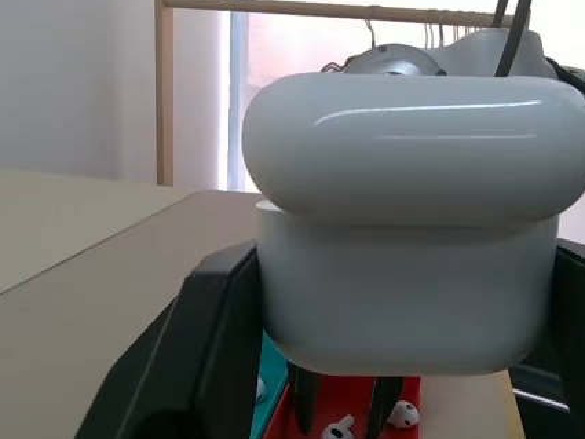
Depth-wise, how much farther is the spot at column 167, row 130 than the spot at column 533, row 282? Round it.
110 cm.

How distant is the spot at column 299, row 409 from the spot at column 558, row 174? Round it.
23 cm.

How much distance separates the camera from the spot at column 558, row 174? Round it.
7 cm.

Estimate depth: the spot at column 299, row 409. Round it.
28 cm.

